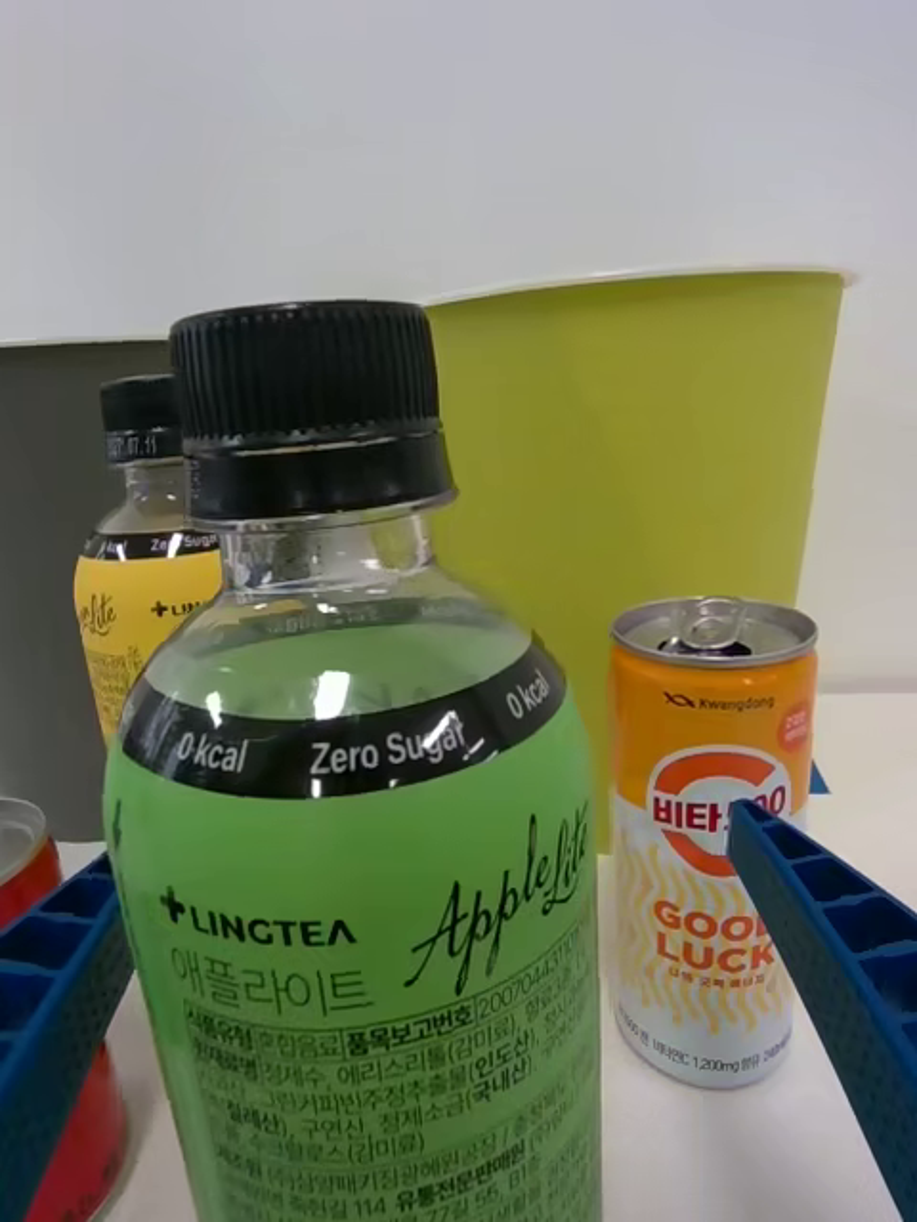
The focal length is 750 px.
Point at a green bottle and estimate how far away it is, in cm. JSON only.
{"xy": [354, 860], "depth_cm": 7.0}
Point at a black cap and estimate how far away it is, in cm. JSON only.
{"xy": [295, 409], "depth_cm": 7.4}
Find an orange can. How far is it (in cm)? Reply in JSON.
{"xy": [698, 711], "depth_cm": 18.0}
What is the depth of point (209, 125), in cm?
40.1
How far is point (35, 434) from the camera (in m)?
0.295
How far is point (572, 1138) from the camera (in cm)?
9.5
